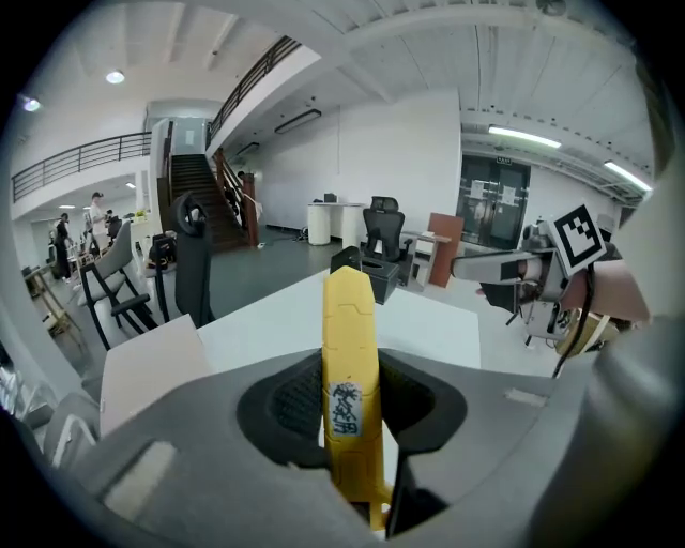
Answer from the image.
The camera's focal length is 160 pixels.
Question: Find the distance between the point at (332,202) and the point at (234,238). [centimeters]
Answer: 187.6 centimeters

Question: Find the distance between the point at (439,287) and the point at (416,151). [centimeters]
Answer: 191.3 centimeters

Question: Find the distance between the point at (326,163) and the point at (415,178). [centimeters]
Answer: 168.3 centimeters

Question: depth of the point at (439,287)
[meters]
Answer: 2.063 meters

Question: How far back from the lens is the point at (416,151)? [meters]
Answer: 1.792 meters

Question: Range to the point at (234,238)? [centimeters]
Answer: 258.5 centimeters

